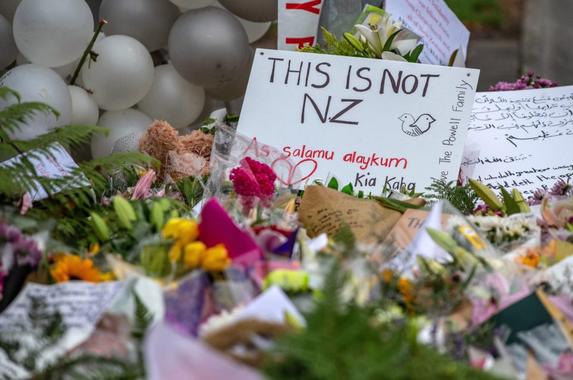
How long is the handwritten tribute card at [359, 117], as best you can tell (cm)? That's around 47 cm.
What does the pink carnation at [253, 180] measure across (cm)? About 8 cm.
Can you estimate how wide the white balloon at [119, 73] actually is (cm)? I'd say 18 cm.
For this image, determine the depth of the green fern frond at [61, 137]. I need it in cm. Estimated at 158 cm.
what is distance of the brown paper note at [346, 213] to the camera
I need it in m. Maybe 1.60 m.
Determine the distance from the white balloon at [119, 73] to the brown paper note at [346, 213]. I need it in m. Looks like 0.85 m.
